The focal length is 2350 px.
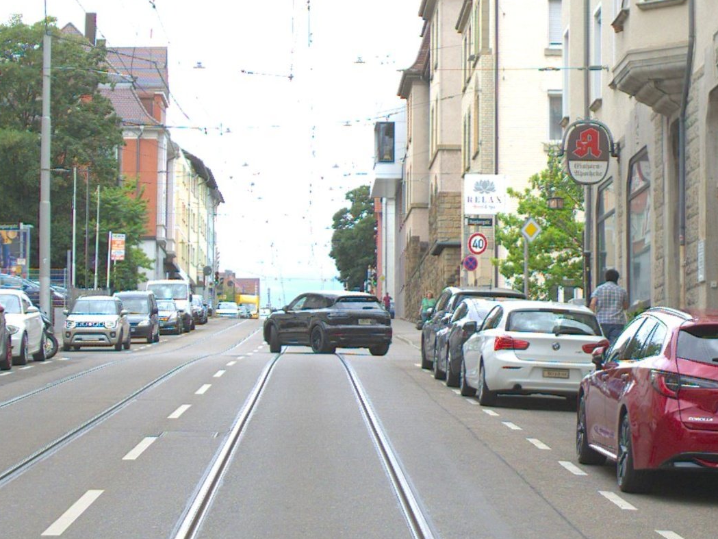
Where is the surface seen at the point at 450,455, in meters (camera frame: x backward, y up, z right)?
(-20.96, -1.65, 0.81)

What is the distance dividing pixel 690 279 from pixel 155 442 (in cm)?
1739

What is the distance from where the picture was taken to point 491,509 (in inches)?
636

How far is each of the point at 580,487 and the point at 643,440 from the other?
0.63 m

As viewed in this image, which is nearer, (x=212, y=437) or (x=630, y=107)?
(x=212, y=437)

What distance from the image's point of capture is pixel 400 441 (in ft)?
76.3

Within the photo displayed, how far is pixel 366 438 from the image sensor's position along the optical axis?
23549 millimetres

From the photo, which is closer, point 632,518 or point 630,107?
point 632,518

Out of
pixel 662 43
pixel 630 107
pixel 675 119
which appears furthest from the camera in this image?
pixel 630 107

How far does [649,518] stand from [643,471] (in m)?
1.98

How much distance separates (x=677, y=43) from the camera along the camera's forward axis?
3633cm

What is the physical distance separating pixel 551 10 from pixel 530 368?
50228 mm

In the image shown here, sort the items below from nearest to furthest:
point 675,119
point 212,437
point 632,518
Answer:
point 632,518 < point 212,437 < point 675,119

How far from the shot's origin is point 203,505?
53.5 ft

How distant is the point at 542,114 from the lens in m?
79.2

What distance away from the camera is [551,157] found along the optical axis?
79.2m

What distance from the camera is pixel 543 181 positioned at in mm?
79102

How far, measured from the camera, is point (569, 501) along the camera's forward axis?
17.1 meters

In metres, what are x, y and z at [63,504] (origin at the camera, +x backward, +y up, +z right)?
(-16.08, -1.60, -2.03)

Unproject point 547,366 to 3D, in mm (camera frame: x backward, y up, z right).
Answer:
(-30396, -1249, 2435)

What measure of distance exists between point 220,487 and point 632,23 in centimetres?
2896

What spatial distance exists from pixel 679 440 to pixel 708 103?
64.0ft
